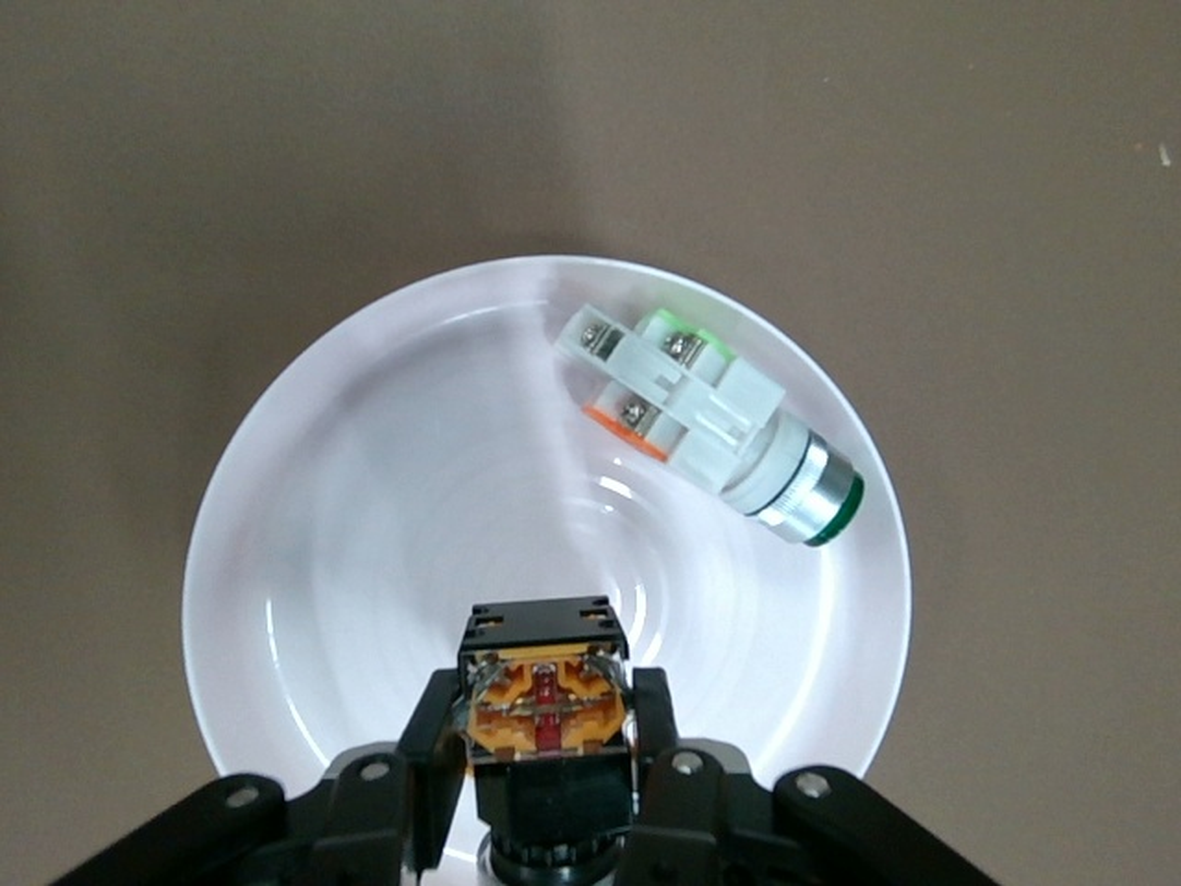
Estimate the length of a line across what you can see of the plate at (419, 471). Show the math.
Actual span: about 17.7 cm
Edge pixels: (194, 531), (898, 514)
Apparent span = sqrt((898 - 194)^2 + (531 - 514)^2) = 704 px
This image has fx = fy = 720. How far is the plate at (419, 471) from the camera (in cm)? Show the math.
Distance = focal length * actual span / apparent span = 720 * 17.7 / 704 = 18.1 cm
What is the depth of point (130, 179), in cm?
17.8
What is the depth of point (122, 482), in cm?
18.5
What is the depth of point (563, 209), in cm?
18.9
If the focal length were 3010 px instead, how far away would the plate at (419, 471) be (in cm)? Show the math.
Distance = focal length * actual span / apparent span = 3010 * 17.7 / 704 = 75.7 cm
